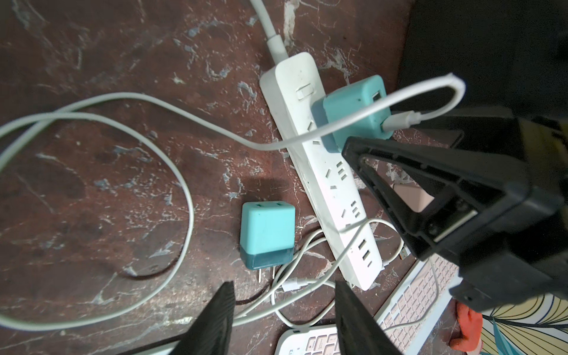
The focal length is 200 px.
To head to the teal adapter near (269, 217), should the white power strip near (290, 84) move down or up in the image?
Answer: down
If the gripper were moved to the right, would it end up farther from the teal adapter near (269, 217)?
Answer: yep
Would the fingertips end up beyond the teal adapter near (269, 217) if the gripper moved forward exactly 24 mm?
Answer: nope
